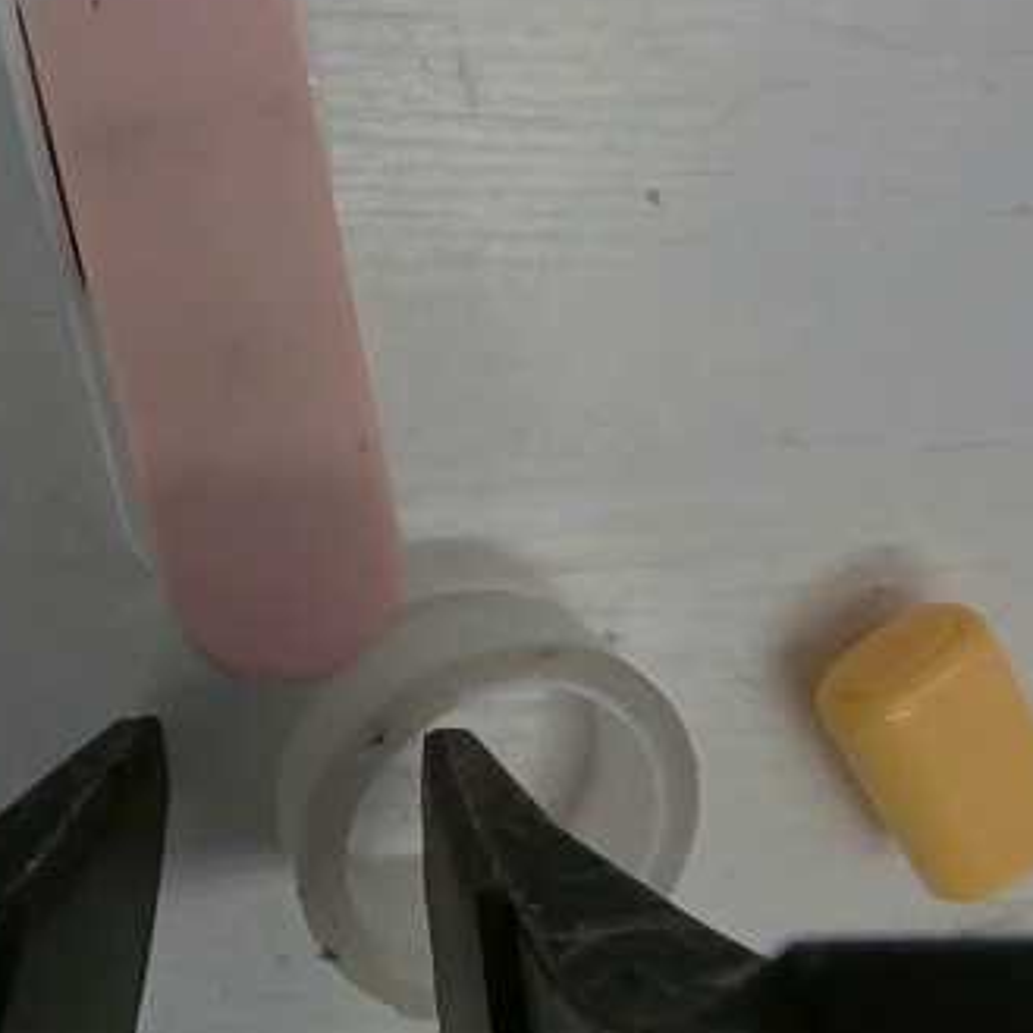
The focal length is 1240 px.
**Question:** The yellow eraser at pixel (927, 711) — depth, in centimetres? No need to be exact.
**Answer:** 15 centimetres.

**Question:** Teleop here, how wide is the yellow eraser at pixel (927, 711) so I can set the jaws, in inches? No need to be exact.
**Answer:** 1 inch.

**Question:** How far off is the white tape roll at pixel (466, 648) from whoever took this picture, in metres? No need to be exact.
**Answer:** 0.14 metres.

